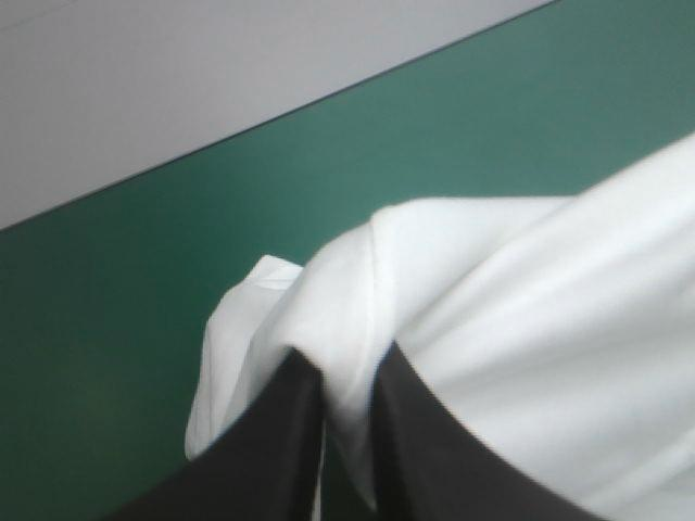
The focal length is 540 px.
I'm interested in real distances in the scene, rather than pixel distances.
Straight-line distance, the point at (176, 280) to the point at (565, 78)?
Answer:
22.9cm.
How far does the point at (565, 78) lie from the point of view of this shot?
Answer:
29.1cm.
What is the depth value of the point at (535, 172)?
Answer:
26.5cm.
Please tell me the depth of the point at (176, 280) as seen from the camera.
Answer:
26.4cm.
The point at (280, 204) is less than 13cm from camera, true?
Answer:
No.
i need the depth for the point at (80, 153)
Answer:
31.8cm.
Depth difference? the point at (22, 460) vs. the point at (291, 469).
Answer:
16.1cm.
